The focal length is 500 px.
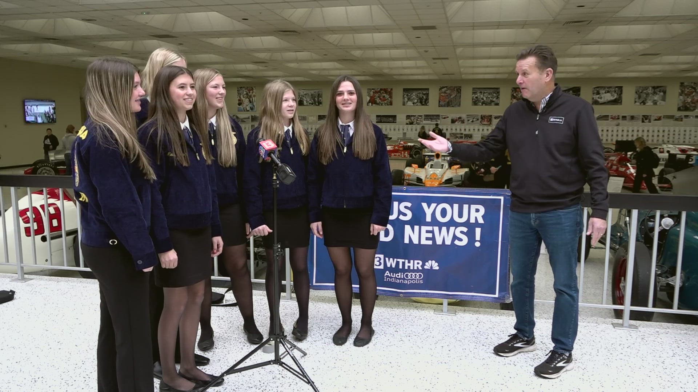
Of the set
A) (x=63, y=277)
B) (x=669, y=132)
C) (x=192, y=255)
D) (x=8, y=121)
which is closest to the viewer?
(x=192, y=255)

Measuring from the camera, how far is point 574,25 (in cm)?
1303

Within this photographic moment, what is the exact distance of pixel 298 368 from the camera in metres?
2.90

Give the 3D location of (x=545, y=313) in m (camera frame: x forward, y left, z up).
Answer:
(4.95, -1.96, -1.17)

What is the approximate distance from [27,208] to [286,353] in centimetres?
378

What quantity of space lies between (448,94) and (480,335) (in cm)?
2808

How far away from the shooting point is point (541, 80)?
9.02ft

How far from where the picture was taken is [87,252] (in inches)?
81.0

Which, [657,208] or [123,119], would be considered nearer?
[123,119]

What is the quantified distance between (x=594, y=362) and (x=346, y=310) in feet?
5.23

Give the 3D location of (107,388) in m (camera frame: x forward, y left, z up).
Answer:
(2.33, 1.13, -0.91)

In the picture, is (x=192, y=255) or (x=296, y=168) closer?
(x=192, y=255)

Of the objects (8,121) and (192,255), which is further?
(8,121)

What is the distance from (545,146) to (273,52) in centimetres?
1787

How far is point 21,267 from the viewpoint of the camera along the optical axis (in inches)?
183

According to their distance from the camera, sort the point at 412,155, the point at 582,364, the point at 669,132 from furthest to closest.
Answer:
the point at 669,132, the point at 412,155, the point at 582,364

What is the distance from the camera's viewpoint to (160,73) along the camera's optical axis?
2.38 m

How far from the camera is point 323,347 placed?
10.7 ft

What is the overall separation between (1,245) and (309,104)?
27.8 m

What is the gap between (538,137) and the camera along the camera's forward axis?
281 cm

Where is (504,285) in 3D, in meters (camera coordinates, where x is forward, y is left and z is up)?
(3.78, -1.18, -0.69)

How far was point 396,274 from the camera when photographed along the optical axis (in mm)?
3961

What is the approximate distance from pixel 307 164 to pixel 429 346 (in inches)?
57.6
